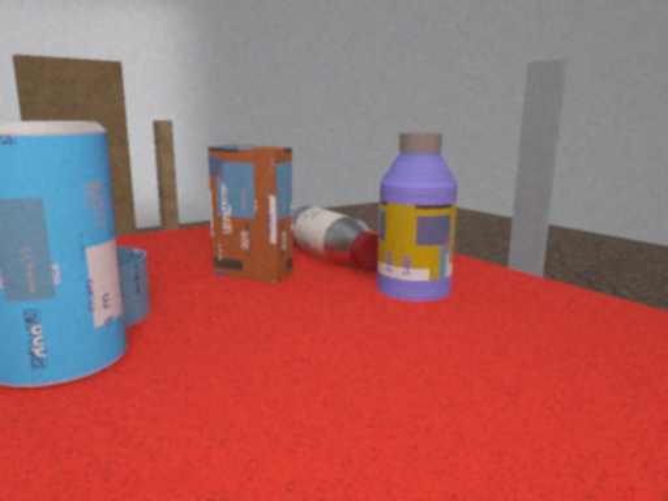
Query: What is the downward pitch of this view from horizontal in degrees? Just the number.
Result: 14
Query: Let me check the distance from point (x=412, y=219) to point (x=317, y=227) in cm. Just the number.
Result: 12.0
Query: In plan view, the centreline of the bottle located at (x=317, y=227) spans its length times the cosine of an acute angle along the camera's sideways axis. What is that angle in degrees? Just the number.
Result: 59
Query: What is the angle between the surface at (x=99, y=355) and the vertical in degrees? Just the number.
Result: 0
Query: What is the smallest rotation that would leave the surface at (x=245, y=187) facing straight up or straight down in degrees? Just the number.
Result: 90
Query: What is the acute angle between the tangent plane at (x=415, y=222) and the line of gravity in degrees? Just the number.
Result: 0
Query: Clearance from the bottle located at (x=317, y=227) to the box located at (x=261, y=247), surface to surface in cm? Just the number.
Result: 3.3
